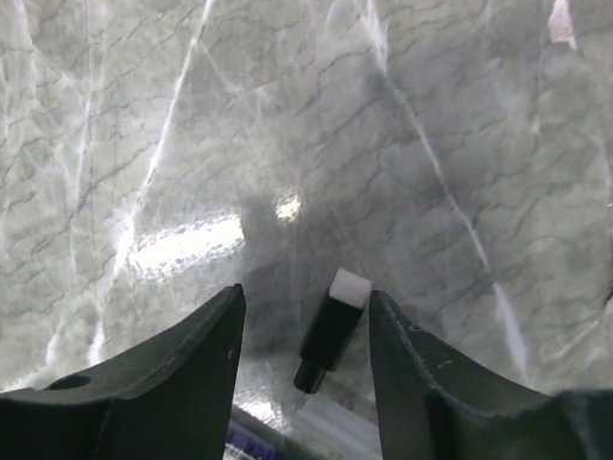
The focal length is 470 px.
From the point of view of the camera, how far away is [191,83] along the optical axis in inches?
5.98

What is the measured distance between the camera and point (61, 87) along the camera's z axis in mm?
154

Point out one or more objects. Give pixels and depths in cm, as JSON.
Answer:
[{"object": "black cap", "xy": [333, 327], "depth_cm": 15.2}]

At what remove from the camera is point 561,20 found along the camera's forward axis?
0.472 feet

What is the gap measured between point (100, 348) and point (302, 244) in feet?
0.261

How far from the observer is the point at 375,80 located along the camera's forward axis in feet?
0.488

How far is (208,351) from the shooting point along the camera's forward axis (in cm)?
10.4

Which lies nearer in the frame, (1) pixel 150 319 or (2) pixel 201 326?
(2) pixel 201 326

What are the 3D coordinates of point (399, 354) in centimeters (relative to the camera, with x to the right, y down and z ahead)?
(1.8, 2.5, 9.1)

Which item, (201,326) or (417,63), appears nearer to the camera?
(201,326)

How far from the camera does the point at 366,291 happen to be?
15.5cm

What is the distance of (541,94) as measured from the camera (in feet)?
0.480

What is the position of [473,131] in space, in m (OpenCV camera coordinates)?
(0.054, -0.032, 0.149)

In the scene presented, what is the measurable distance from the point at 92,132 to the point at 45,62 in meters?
0.026

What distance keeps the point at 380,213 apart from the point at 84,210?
0.323ft

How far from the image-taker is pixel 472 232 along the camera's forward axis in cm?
15.2

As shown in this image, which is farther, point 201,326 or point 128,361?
point 201,326

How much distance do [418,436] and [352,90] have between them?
4.39 inches
